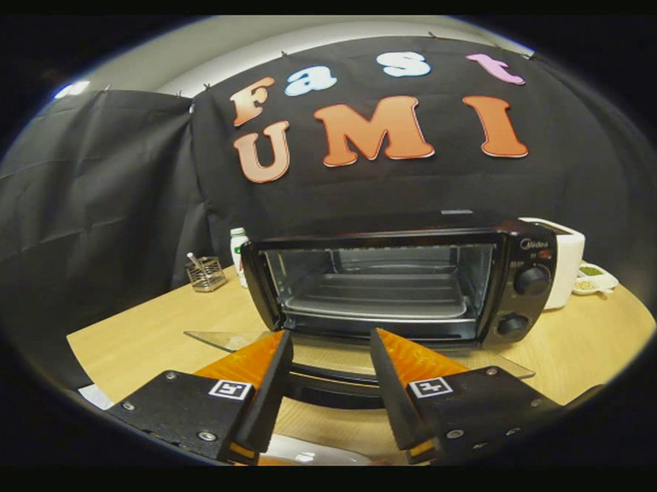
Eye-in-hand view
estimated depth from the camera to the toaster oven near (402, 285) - 33.1cm
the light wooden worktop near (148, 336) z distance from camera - 34.7cm
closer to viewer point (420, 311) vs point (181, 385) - point (181, 385)
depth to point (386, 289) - 32.6cm
